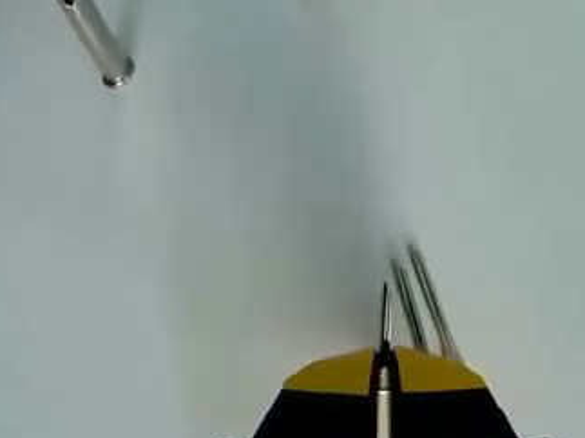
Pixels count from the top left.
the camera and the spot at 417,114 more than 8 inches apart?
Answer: No
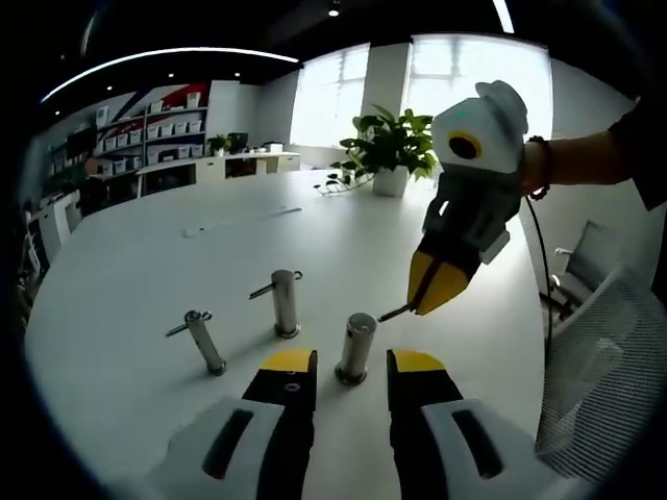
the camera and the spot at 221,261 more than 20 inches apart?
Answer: No
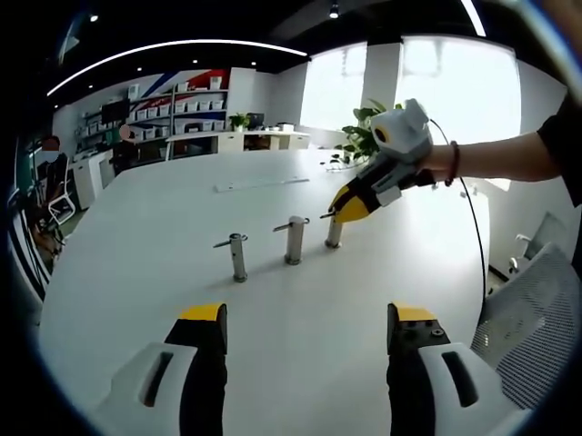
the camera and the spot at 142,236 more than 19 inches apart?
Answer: No
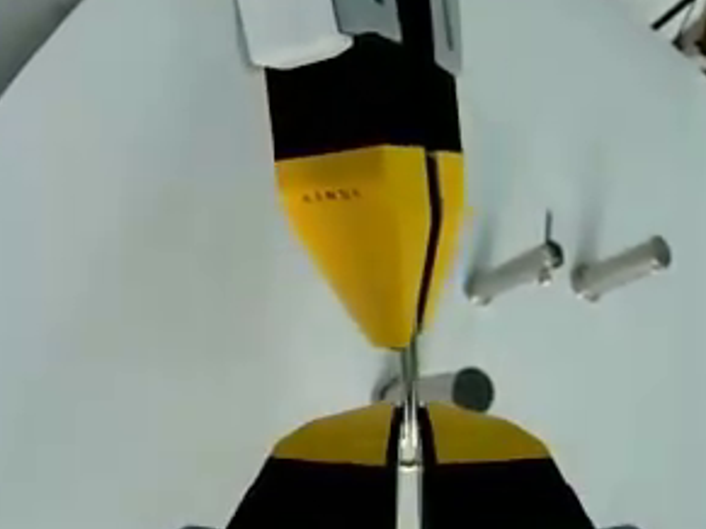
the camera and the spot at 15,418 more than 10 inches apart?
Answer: No
